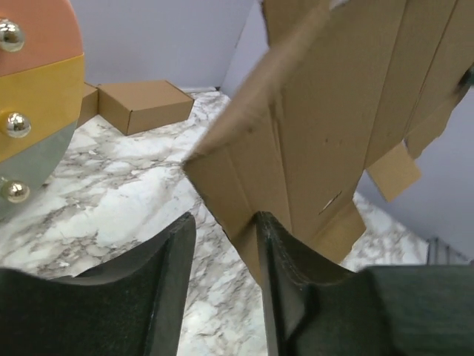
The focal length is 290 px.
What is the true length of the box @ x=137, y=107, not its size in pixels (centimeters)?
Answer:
19.4
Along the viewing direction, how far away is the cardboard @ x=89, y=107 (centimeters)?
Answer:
50.6
